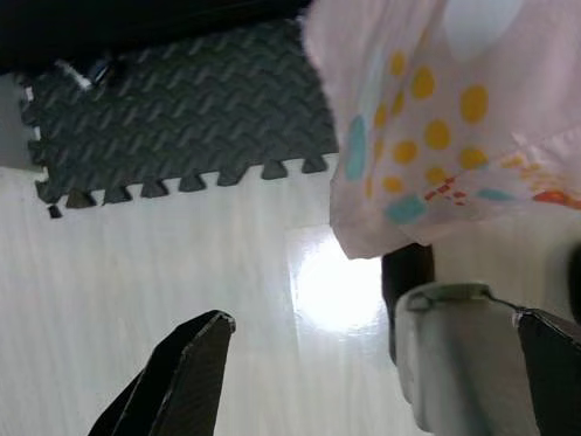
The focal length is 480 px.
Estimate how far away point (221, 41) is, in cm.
58.4
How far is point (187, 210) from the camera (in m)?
0.657
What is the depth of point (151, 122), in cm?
61.6
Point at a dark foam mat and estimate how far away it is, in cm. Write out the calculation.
Location: (165, 116)
Opposite edges: (155, 48), (193, 191)
Span in pixels = sqrt((193 - 155)^2 + (191 - 48)^2) = 148 px
True span ≈ 18.0 cm
Distance = focal length * true span / span in pixels = 480 * 18.0 / 148 = 58.4 cm
